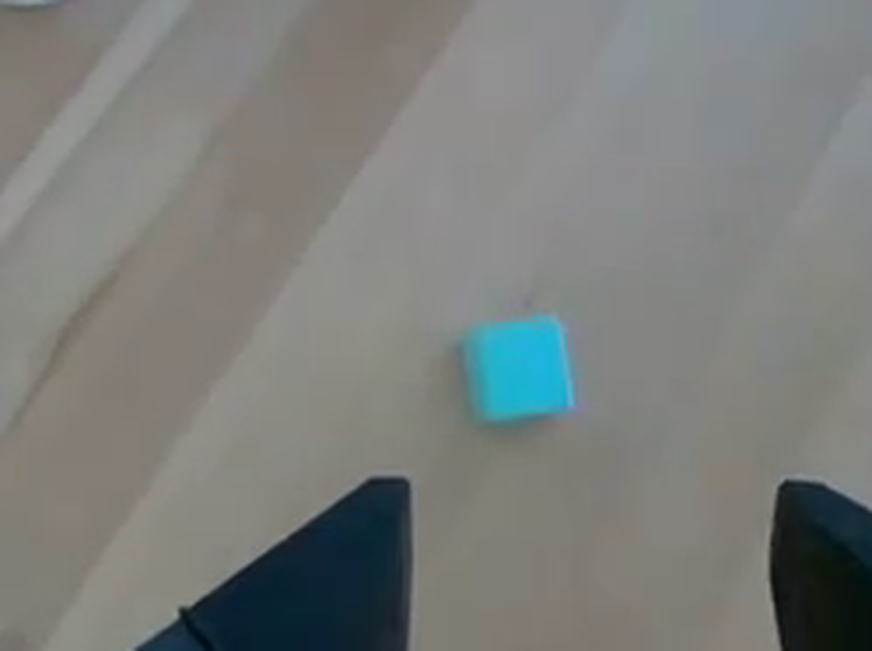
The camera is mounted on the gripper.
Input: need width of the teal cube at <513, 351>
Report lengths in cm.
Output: 3.4 cm
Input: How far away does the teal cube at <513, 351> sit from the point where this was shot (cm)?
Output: 37.6 cm
